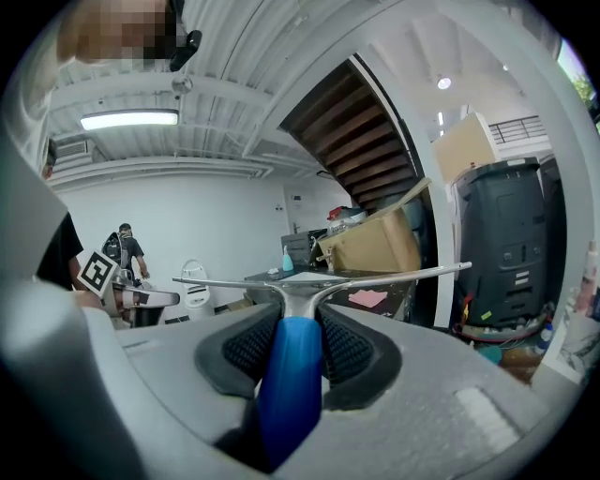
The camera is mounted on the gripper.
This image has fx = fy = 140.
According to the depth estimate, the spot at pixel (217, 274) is 218 cm from the camera.
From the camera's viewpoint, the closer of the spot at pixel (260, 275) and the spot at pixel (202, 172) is the spot at pixel (260, 275).
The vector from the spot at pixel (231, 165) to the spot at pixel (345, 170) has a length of 194 cm.
